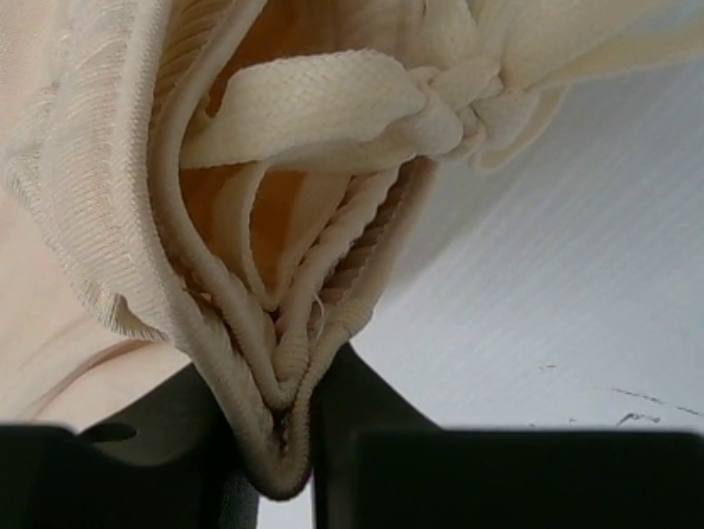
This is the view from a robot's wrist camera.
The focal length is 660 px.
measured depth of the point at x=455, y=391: 0.258 m
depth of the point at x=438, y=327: 0.241 m
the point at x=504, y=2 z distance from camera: 0.157 m
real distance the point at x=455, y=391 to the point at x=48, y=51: 0.184 m
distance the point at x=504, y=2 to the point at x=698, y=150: 0.075 m
